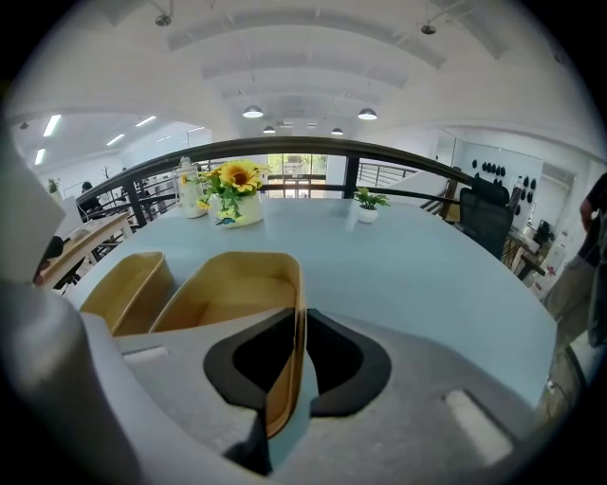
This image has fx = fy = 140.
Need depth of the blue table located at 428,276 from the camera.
21 cm

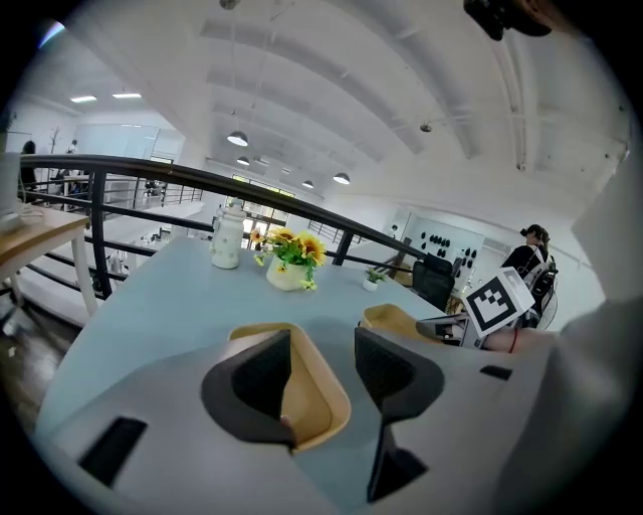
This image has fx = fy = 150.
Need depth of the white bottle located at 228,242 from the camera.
37 cm

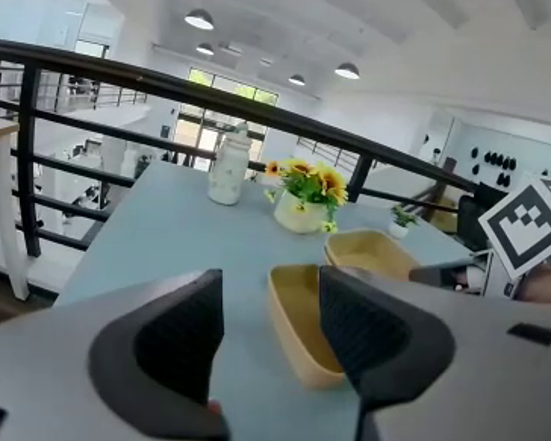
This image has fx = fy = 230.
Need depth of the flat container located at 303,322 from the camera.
30 cm

